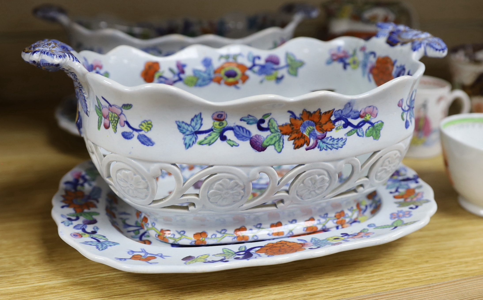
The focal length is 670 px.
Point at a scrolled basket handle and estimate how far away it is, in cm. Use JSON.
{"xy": [58, 62], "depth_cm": 38.7}
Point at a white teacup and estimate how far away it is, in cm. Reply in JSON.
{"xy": [432, 115], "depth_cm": 56.9}
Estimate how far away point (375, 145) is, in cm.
41.1
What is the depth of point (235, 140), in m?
0.386
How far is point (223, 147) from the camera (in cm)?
38.6
